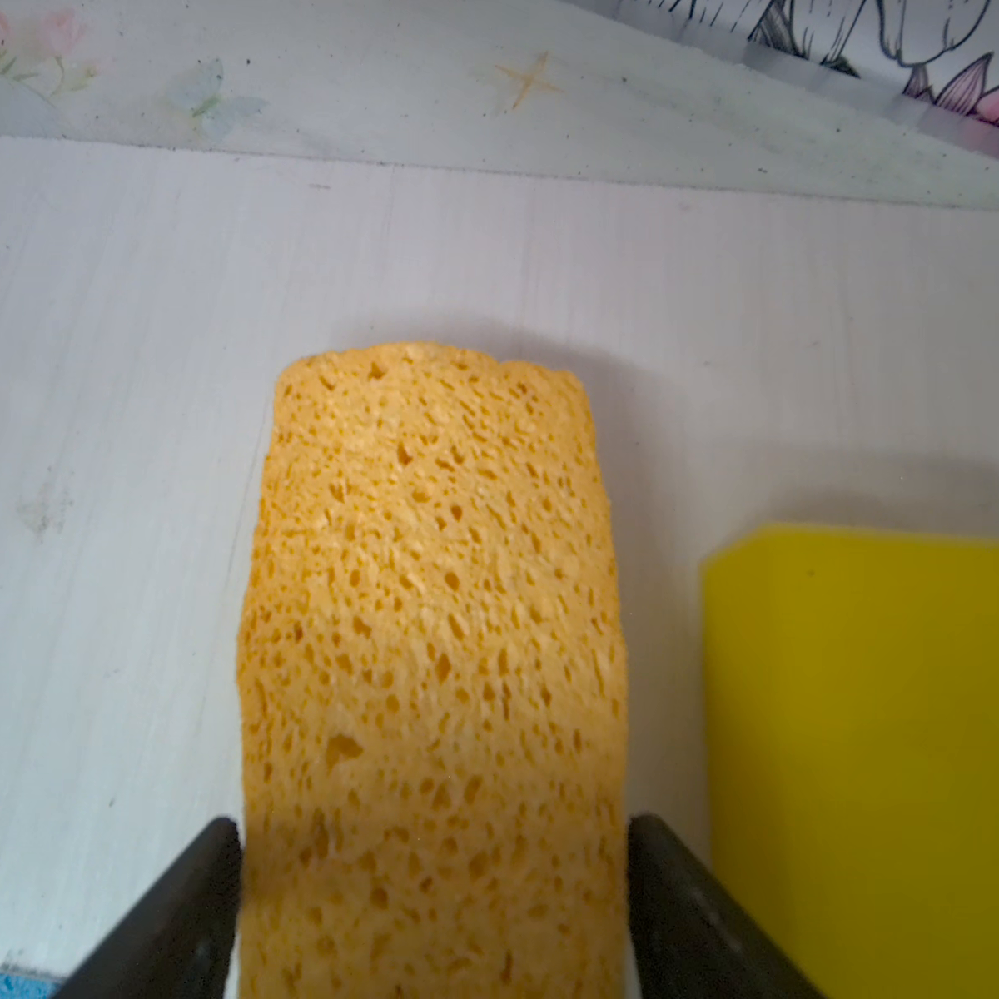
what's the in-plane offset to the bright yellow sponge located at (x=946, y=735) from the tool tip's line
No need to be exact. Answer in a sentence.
Translate 3 inches right and 1 inch up.
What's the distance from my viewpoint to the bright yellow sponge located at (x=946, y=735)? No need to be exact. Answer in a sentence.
The bright yellow sponge located at (x=946, y=735) sits about 4 inches away.
